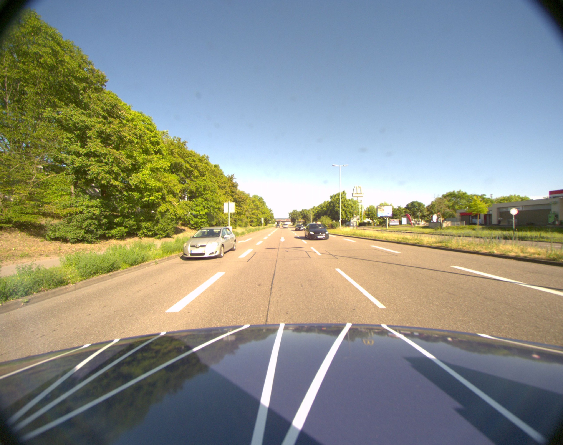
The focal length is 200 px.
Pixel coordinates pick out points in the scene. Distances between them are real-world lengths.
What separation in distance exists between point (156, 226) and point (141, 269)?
9.40 metres

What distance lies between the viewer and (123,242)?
13162mm

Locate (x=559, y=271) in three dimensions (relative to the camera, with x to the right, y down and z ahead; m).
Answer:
(8.51, 1.45, 6.07)

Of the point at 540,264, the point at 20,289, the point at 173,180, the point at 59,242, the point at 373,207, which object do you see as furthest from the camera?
the point at 373,207

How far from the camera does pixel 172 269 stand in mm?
7960

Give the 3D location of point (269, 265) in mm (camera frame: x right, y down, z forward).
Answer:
(-516, 1632, 7860)

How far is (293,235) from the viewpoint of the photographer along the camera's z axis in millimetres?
26088

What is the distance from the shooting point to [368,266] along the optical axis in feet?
24.4

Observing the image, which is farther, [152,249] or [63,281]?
[152,249]

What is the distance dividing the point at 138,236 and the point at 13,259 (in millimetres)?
6764

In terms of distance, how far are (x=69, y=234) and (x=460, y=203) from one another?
86959mm

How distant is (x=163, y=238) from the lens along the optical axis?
1698 centimetres

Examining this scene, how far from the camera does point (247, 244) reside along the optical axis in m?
17.0

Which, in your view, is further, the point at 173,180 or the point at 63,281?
the point at 173,180

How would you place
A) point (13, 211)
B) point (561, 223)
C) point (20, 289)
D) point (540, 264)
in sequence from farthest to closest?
1. point (561, 223)
2. point (13, 211)
3. point (540, 264)
4. point (20, 289)

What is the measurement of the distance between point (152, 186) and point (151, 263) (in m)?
6.01

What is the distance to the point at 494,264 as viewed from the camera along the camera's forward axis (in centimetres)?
728

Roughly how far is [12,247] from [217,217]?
22825 mm

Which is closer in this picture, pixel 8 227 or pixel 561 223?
pixel 8 227

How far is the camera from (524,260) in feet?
23.3

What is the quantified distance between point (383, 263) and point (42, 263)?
13.6 meters

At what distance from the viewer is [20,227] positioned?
979cm

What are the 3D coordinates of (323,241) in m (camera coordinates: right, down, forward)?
(3.42, 1.46, 16.69)
